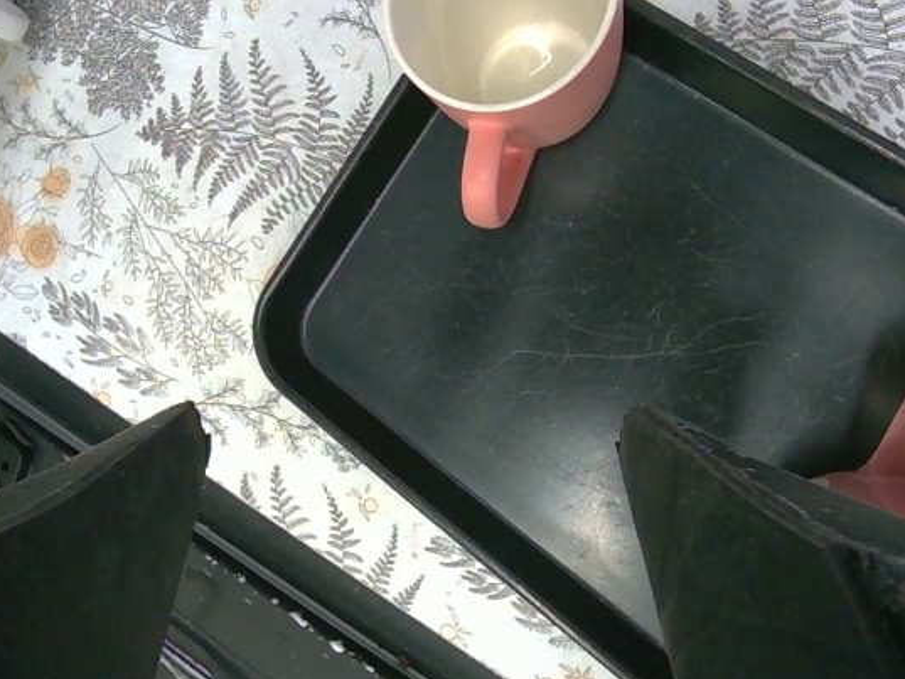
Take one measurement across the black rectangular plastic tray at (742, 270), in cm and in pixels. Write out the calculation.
Real span ≈ 23.8 cm
Edges: (457, 537), (820, 105)
Span in the image = √((820 - 457)² + (537 - 105)²) = 564 px
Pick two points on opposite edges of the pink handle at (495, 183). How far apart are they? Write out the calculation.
Real span ≈ 3.9 cm
Edges: (491, 229), (502, 123)
Span in the image = √((502 - 491)² + (229 - 123)²) = 107 px
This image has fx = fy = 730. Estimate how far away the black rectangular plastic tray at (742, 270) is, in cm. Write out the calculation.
Distance from the camera = focal length · real span / span in the image = 730 · 23.8 / 564 = 30.8 cm
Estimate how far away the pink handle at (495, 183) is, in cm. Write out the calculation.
Distance from the camera = focal length · real span / span in the image = 730 · 3.9 / 107 = 26.6 cm
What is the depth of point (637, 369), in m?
0.332
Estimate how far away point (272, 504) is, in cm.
39.1
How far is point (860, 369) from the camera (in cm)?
30.4
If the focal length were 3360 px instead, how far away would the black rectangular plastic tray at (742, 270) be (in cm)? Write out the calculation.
Distance from the camera = focal length · real span / span in the image = 3360 · 23.8 / 564 = 141.8 cm
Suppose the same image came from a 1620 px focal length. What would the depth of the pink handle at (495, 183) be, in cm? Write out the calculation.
Distance from the camera = focal length · real span / span in the image = 1620 · 3.9 / 107 = 59.0 cm
